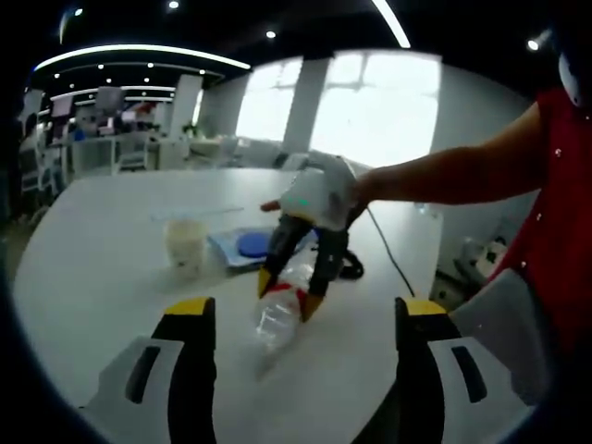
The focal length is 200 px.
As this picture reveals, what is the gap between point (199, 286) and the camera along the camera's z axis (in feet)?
0.87

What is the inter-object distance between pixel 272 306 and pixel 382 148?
2.49 metres

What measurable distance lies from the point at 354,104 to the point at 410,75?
93.9 centimetres

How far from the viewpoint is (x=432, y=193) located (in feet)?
0.70

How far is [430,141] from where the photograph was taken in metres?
1.82

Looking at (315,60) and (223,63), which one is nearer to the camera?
(315,60)

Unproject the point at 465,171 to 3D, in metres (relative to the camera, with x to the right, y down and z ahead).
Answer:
(0.195, -0.055, 0.173)

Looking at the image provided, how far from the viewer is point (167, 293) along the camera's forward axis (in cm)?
22.6

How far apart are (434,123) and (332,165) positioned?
2.40 meters

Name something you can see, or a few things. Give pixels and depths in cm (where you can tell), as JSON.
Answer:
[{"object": "packet", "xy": [229, 250], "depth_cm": 35.6}, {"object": "table", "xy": [102, 250]}, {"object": "bottle", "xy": [277, 314], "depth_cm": 21.2}, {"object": "blue disc", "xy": [252, 244], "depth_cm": 39.7}, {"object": "lidded cup", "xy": [185, 242], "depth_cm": 23.8}]

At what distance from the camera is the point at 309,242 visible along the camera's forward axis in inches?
19.32

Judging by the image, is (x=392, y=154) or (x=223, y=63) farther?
(x=223, y=63)

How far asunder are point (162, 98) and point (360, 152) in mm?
5644

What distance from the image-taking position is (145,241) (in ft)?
1.01

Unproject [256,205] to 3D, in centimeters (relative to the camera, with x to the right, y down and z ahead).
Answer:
(-16.2, -3.9, 65.2)

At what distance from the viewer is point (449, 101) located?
152.6 centimetres

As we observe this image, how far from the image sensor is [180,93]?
12.522ft

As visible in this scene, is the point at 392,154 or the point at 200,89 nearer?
the point at 392,154
